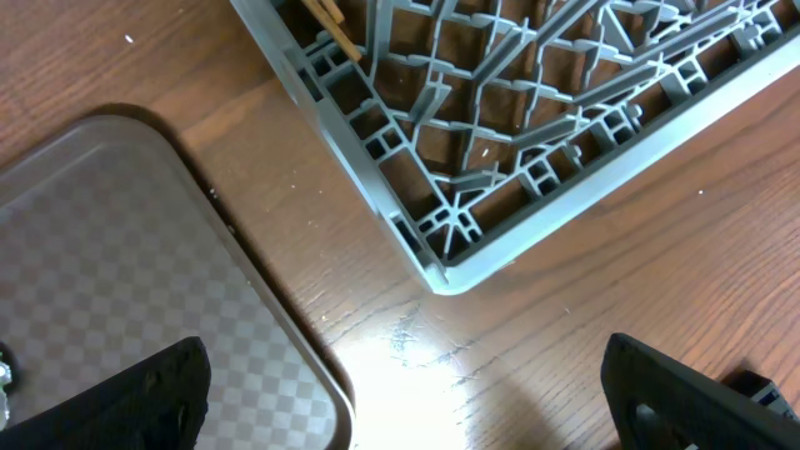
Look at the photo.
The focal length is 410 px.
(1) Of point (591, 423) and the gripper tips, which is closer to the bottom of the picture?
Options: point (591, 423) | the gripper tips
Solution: point (591, 423)
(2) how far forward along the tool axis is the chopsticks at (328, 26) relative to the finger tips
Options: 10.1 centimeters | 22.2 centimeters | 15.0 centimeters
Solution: 22.2 centimeters
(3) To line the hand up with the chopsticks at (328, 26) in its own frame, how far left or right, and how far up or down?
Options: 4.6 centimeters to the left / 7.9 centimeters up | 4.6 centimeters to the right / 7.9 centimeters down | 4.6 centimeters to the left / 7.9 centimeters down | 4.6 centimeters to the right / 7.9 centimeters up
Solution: 4.6 centimeters to the left / 7.9 centimeters up
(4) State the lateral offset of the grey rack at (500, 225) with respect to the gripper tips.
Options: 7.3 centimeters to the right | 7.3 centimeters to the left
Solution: 7.3 centimeters to the right
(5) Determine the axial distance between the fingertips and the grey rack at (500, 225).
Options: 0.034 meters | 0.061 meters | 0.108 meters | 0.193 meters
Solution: 0.193 meters
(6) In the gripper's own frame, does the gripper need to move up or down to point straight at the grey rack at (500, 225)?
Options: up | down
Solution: down
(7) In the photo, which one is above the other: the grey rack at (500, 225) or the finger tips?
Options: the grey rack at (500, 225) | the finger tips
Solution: the grey rack at (500, 225)
